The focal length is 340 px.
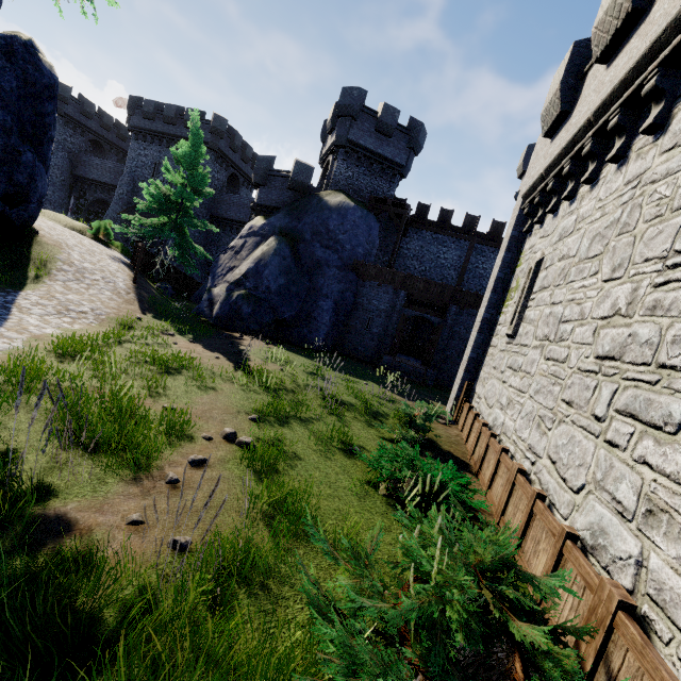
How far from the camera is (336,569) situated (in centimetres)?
402

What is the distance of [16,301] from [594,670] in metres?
15.6

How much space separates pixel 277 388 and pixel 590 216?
335 inches

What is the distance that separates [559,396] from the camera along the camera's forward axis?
5.95 m

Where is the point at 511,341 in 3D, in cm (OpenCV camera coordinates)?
(484, 2, 966)

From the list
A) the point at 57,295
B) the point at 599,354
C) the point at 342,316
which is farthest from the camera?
the point at 342,316

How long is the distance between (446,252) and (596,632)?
26043 mm

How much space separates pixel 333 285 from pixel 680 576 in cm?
1875

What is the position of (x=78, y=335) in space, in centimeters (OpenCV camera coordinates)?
(-755, -14, 980)

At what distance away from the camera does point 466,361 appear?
12.5 meters

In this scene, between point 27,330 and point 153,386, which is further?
point 27,330

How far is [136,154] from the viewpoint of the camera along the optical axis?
120 feet

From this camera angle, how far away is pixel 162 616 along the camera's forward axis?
2.64m

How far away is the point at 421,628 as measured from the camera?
2.70 meters

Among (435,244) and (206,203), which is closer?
(435,244)

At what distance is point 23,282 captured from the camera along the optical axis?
12.6m

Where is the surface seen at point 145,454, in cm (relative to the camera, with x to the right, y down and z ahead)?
(-272, 159, 475)

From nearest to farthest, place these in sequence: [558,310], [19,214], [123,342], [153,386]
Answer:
[558,310] → [153,386] → [123,342] → [19,214]

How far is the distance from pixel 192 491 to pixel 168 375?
498cm

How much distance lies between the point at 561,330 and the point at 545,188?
18.5 feet

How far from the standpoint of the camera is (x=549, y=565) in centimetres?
430

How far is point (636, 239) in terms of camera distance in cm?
513

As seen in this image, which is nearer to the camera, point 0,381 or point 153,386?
point 0,381
